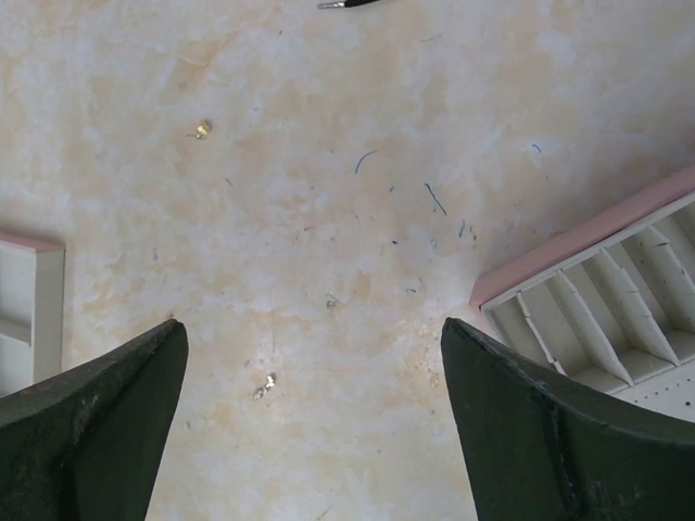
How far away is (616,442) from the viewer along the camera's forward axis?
0.064 metres

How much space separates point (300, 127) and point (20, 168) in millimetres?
277

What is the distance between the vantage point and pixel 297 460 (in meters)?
0.358

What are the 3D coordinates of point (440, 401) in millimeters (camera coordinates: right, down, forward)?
(62, 95, 320)

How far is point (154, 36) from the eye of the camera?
0.354 m

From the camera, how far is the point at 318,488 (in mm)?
355

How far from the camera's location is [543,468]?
0.275 feet

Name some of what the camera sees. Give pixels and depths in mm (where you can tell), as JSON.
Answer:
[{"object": "gold stud", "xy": [203, 129], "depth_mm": 350}, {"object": "pink box", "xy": [626, 212]}, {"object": "desk", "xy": [321, 217], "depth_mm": 330}]

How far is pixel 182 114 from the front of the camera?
0.354m

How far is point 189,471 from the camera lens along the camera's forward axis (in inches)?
15.35

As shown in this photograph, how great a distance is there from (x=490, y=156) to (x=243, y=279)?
0.637 ft

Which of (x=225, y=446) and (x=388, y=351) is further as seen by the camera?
(x=225, y=446)

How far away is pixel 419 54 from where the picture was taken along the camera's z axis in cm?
29.9

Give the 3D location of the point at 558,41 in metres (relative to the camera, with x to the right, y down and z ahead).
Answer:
(0.122, -0.127, 0.276)

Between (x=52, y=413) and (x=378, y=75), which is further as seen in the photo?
(x=378, y=75)

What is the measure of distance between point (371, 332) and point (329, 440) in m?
0.091

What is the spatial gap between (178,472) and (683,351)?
37.4 cm

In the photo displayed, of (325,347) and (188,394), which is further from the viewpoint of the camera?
(188,394)
